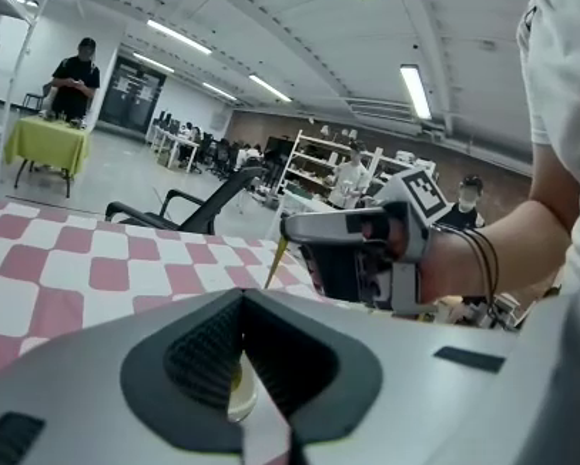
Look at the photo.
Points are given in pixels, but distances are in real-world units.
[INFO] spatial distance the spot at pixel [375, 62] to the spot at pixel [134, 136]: 5.12 m
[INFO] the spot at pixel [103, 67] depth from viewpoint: 2.53 m
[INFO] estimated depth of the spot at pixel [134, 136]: 3.82 m
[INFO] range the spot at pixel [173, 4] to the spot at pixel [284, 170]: 3.95 m
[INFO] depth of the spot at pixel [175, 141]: 3.78 m
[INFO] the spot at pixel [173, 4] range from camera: 1.80 m
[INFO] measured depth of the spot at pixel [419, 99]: 2.33 m
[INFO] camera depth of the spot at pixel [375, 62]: 2.43 m
